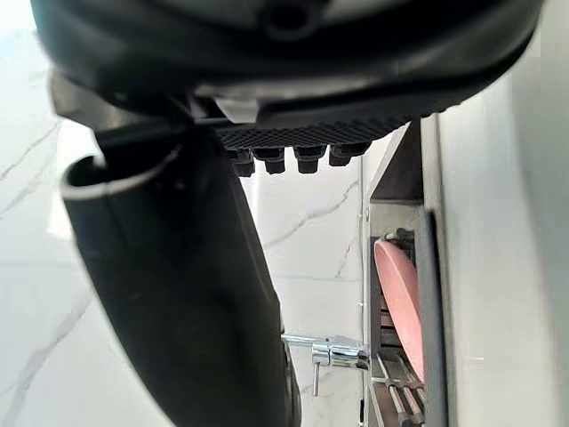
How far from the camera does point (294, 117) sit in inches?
2.59

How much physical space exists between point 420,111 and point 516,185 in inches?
2.62

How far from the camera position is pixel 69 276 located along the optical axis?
66.5cm

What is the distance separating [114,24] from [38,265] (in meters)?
0.892

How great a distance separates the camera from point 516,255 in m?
0.102

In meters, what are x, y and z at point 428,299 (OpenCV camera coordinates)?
(0.084, 0.048, 0.162)

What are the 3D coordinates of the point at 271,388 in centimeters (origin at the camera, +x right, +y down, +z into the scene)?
(-0.5, 4.5, 7.1)

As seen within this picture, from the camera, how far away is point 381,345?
0.420 metres

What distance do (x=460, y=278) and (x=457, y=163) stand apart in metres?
0.062

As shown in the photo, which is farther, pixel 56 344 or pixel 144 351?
pixel 56 344

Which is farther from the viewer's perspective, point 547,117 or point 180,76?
point 547,117

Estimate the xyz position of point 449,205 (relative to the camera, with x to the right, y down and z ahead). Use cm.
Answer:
(9.2, -0.8, 15.3)

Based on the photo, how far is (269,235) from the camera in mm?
654

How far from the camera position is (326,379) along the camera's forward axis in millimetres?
577

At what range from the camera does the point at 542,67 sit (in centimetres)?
9.0

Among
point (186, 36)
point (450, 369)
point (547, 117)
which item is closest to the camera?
point (186, 36)

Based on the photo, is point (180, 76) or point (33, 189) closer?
point (180, 76)

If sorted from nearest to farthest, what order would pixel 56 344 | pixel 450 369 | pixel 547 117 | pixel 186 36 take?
1. pixel 186 36
2. pixel 547 117
3. pixel 450 369
4. pixel 56 344

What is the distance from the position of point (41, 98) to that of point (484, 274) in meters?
1.102

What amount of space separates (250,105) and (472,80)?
2.02 inches

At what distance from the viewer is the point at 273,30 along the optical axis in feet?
0.158

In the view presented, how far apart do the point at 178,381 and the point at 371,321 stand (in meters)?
0.427

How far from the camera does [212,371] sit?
0.061m
